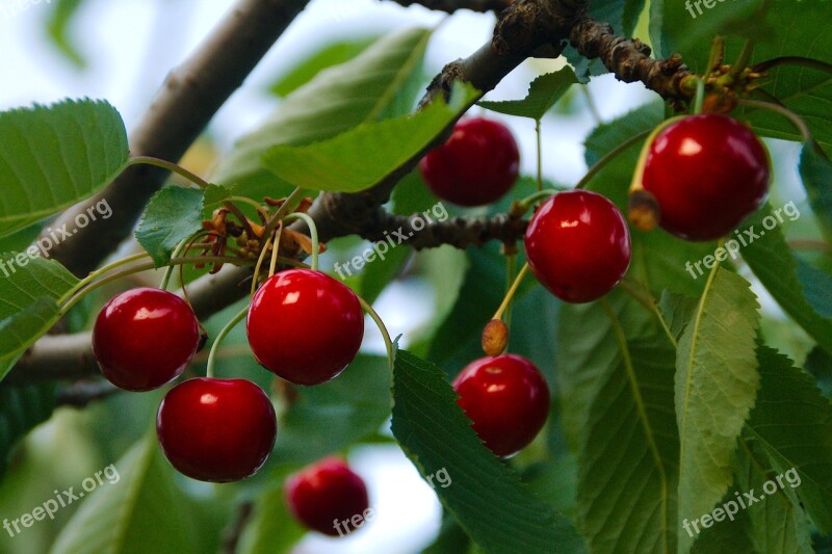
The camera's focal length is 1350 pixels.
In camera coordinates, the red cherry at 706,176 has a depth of 0.222 meters.
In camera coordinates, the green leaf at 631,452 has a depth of 0.305 meters.
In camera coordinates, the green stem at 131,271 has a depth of 0.270 meters.
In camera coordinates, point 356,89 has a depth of 0.374 meters.
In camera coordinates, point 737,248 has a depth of 0.293 meters.
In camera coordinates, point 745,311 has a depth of 0.254 meters.
